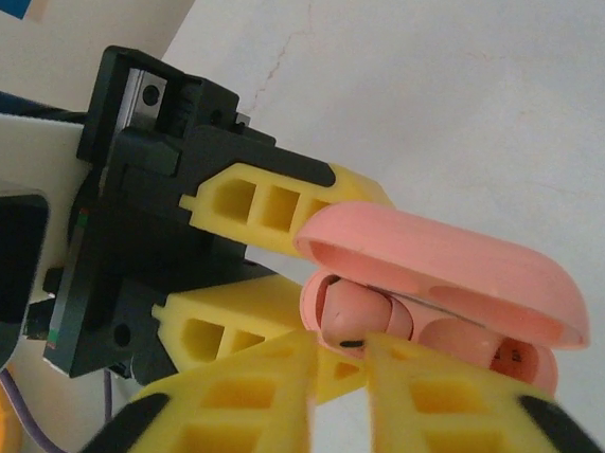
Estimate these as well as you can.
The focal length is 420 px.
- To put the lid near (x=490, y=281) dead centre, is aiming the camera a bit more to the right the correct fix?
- Yes.
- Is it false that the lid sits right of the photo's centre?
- No.
